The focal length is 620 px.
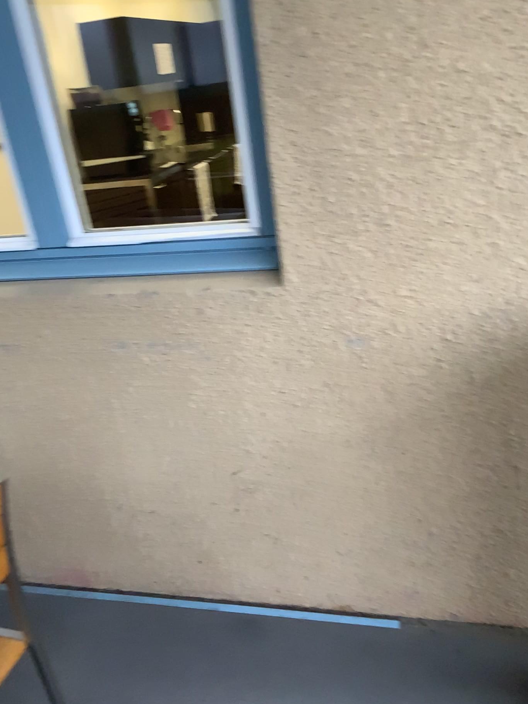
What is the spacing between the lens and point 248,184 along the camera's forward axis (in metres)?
1.50

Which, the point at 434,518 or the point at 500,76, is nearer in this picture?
the point at 500,76

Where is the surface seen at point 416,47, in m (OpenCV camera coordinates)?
(0.28, -0.56, 1.12)

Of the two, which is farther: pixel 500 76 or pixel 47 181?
pixel 47 181

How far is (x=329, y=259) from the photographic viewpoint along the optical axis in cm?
134

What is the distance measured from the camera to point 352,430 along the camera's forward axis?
1.51 m

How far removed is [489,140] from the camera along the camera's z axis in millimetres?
1160

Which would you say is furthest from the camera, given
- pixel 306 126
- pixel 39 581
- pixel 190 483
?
pixel 39 581

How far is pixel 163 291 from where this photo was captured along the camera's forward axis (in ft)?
4.83

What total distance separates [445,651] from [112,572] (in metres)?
1.01

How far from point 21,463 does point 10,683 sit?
58 centimetres

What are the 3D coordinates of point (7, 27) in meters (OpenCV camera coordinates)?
(-0.60, -0.76, 1.44)

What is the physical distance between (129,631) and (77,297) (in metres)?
0.99

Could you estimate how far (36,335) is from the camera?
5.36 ft

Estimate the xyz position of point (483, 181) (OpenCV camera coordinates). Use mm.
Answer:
(425, -330, 1194)

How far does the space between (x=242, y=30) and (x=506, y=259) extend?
29.5 inches

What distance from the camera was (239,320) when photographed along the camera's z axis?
1456mm

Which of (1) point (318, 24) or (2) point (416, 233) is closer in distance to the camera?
(1) point (318, 24)

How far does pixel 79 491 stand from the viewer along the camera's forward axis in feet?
6.01

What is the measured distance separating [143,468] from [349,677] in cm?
77

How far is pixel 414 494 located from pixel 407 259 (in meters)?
0.61

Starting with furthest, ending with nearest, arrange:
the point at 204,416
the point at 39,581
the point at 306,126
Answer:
the point at 39,581 > the point at 204,416 > the point at 306,126

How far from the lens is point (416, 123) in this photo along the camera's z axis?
3.87ft
